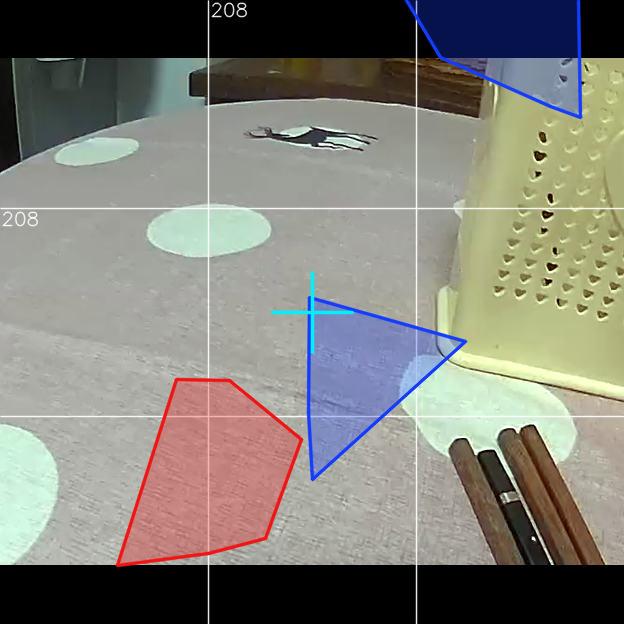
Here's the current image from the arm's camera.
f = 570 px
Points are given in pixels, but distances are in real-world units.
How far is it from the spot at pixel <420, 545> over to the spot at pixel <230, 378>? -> 96 mm.
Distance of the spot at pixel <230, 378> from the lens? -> 214 mm.
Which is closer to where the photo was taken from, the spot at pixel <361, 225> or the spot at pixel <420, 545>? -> The spot at pixel <420, 545>.
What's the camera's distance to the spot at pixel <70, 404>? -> 198 mm.
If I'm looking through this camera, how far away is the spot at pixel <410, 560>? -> 153 mm.
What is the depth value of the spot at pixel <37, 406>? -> 196 mm.
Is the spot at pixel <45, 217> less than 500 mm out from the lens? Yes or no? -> Yes.
